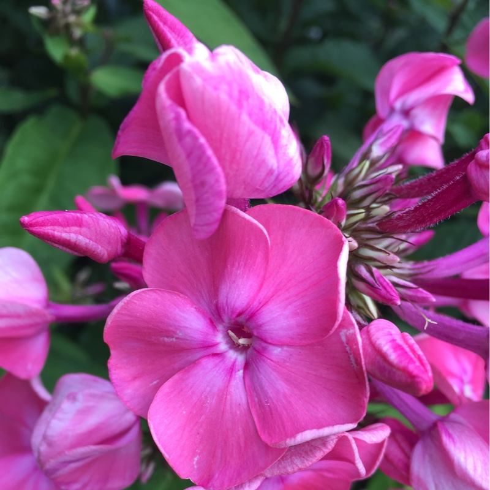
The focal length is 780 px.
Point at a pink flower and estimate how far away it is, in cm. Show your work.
Pixel: (84, 234)
Endpoints: (20, 219), (143, 247)
Span in the image = √((143 - 20)² + (247 - 219)²) = 126 px
Actual span ≈ 1.3 cm
Depth = focal length · actual span / span in the image = 780 · 1.3 / 126 = 8.0 cm
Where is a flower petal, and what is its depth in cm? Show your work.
Pixel: (190, 159)
Endpoints: (166, 77), (214, 231)
Span in the image = √((214 - 166)² + (231 - 77)²) = 161 px
Actual span ≈ 1.5 cm
Depth = focal length · actual span / span in the image = 780 · 1.5 / 161 = 7.3 cm
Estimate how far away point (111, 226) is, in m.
0.085
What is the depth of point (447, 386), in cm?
9.8
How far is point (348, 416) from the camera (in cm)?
7.6
